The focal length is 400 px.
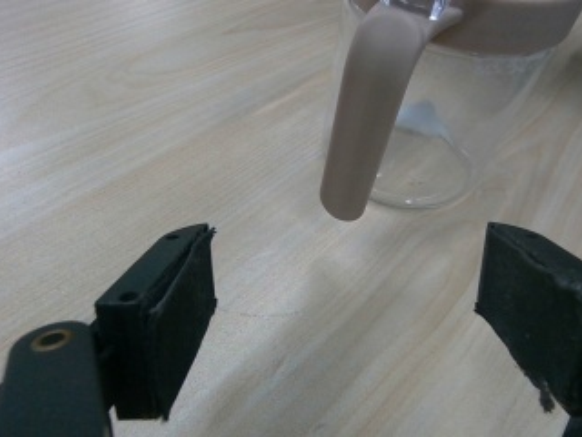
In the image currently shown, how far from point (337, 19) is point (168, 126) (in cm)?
16.5

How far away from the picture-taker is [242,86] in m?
0.23

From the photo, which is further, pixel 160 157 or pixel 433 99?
pixel 160 157

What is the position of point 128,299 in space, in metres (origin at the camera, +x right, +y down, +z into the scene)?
(-0.028, 0.014, 0.069)

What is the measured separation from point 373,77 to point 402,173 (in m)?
0.07

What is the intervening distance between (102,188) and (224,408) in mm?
108

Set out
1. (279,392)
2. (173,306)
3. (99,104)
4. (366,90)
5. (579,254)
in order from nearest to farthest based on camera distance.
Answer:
(173,306), (366,90), (279,392), (579,254), (99,104)

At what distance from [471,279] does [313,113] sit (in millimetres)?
119

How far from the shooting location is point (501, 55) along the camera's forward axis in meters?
0.11

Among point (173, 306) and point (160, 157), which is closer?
point (173, 306)

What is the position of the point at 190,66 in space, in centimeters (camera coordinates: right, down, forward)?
(-5.9, -9.0, 23.8)

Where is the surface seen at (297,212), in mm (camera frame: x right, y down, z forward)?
(3, -3, 173)

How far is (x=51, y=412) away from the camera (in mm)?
52

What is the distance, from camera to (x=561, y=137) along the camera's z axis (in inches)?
8.60

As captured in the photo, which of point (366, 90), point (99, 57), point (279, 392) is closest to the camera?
point (366, 90)

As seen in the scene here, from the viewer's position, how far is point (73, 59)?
235 mm

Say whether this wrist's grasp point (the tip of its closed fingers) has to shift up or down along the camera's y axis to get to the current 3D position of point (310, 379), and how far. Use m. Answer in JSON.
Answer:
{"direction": "down", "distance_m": 0.045}

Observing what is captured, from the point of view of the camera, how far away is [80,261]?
0.501 ft

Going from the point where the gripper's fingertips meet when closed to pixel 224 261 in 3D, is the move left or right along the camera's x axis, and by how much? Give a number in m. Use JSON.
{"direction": "left", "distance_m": 0.043}

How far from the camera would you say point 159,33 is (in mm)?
259

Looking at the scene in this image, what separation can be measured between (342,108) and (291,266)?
68 millimetres

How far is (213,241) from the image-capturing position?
161mm

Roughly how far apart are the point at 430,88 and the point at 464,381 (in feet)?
0.33

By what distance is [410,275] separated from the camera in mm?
156

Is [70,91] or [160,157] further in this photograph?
[70,91]

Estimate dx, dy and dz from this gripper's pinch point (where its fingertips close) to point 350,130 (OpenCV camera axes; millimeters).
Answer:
(0, -33, 1)

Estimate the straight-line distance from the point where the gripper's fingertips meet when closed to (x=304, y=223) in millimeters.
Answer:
59
